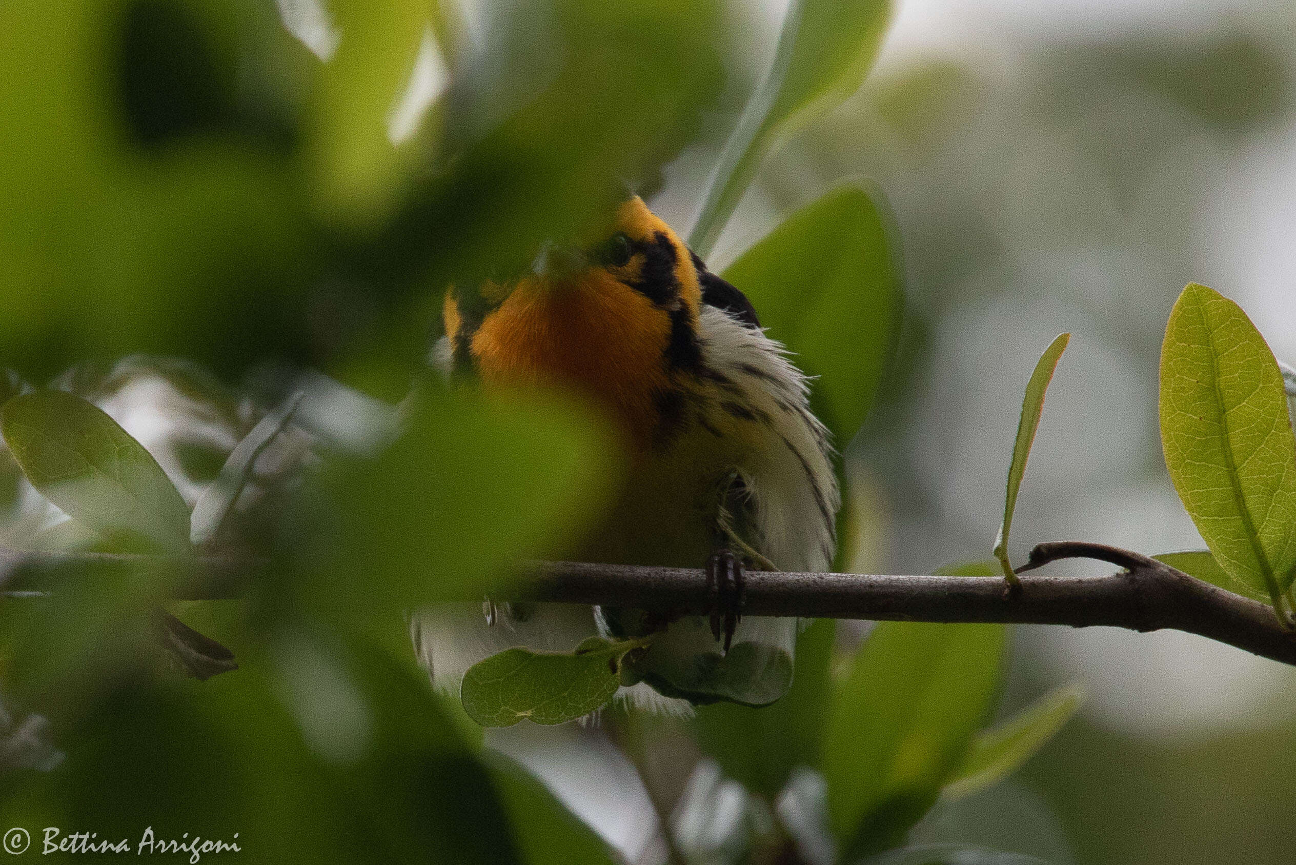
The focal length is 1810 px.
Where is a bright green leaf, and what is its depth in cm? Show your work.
Location: (831, 298)
Edges: (815, 202), (849, 441)
Size in pixels = √((849 - 815)² + (441 - 202)²) = 241 px
Real size ≈ 3.9 cm
Depth = focal length · real size / size in pixels = 1810 · 3.9 / 241 = 29.3 cm
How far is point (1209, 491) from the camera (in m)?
0.247
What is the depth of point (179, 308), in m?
0.193
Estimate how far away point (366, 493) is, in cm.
17.8
